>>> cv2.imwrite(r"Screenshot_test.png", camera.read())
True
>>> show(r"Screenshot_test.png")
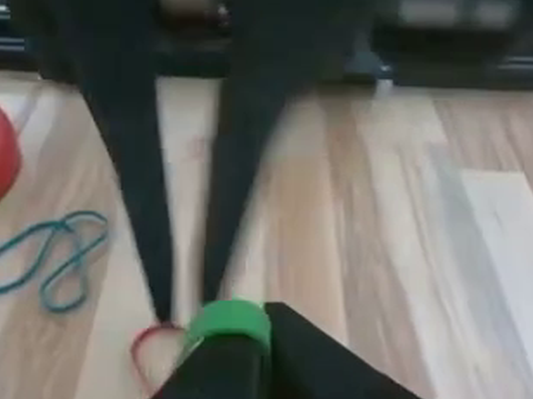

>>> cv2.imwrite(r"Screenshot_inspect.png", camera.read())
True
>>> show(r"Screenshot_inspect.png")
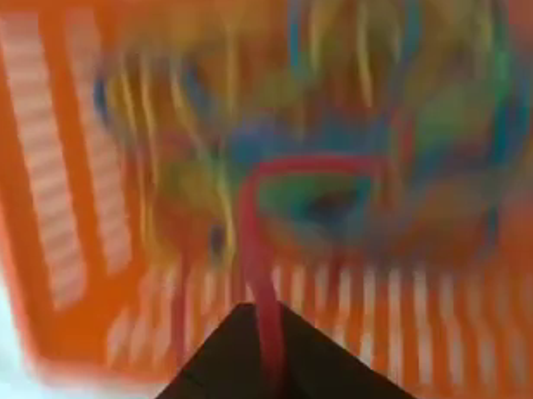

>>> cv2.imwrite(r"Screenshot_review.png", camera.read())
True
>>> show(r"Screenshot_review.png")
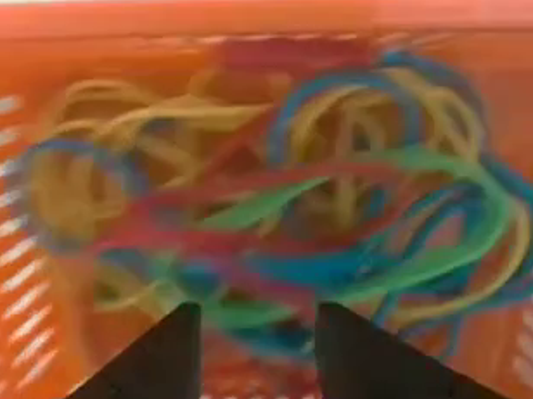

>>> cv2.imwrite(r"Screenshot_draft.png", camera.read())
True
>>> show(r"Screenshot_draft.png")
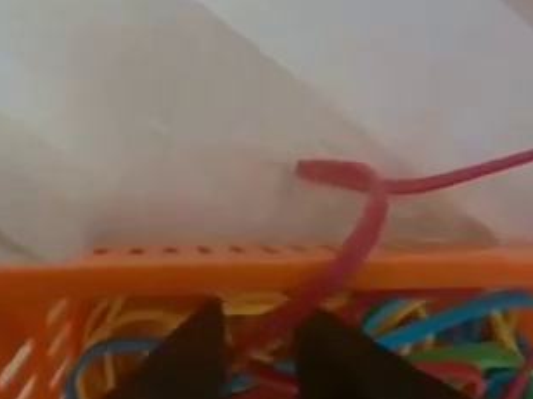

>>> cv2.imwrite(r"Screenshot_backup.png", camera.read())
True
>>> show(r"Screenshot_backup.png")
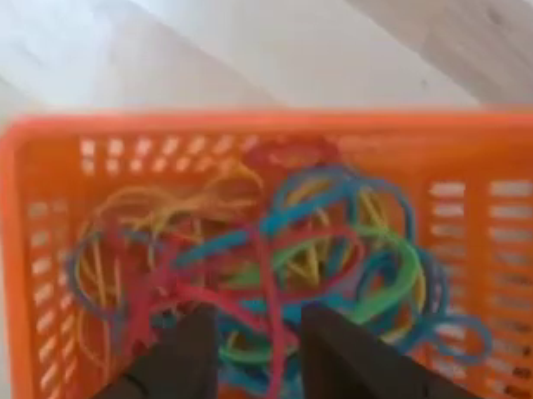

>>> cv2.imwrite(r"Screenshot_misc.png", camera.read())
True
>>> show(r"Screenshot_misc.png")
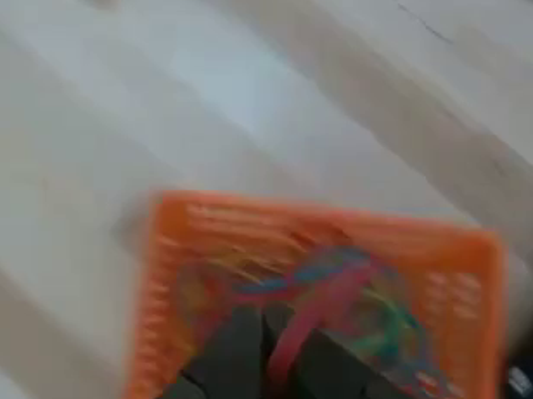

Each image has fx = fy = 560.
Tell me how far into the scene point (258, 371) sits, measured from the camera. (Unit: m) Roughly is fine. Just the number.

0.08

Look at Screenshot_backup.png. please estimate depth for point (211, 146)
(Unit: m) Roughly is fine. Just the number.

0.15

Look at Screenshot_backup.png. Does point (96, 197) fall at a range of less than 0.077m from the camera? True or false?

false

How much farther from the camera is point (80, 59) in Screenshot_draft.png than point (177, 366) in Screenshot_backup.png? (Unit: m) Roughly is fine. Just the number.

0.04

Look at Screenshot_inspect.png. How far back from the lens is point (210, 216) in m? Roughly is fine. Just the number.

0.17

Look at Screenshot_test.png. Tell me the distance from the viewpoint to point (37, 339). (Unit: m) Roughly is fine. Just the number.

0.27

